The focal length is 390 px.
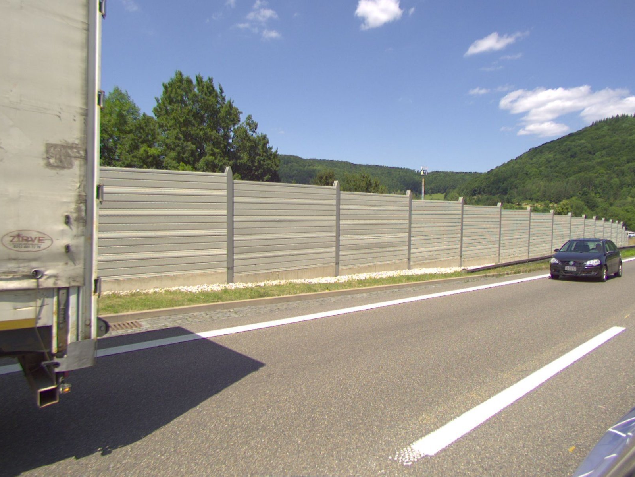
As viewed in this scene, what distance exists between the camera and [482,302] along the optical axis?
29.9 feet

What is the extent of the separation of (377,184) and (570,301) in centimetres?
4089

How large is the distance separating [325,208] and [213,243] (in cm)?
398

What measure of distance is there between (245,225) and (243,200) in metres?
0.65

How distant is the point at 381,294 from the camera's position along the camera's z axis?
1013 cm

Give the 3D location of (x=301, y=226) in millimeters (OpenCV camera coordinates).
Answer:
(-519, -344, 12101)

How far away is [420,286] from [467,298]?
7.24ft

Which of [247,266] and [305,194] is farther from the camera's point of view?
[305,194]

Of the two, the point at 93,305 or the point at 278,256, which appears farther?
the point at 278,256

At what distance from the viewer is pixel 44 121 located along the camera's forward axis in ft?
7.71

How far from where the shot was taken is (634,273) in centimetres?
1619

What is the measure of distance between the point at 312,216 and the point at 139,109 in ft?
31.8

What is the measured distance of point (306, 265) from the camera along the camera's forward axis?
12.3 m

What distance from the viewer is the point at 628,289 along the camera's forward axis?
1135cm

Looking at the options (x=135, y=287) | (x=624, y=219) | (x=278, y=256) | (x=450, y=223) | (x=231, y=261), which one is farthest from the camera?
(x=624, y=219)

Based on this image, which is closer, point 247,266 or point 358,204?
point 247,266

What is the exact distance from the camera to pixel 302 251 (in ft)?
40.0

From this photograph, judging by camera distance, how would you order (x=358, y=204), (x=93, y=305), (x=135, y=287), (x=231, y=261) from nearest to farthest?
(x=93, y=305) → (x=135, y=287) → (x=231, y=261) → (x=358, y=204)

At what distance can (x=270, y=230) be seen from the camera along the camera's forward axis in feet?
37.4

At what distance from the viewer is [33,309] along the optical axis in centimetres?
685

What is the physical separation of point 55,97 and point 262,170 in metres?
36.3

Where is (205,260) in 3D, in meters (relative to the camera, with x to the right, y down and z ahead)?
(-2.92, 0.56, 10.20)

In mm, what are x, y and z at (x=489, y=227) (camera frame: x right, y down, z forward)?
(8601, -509, 20082)
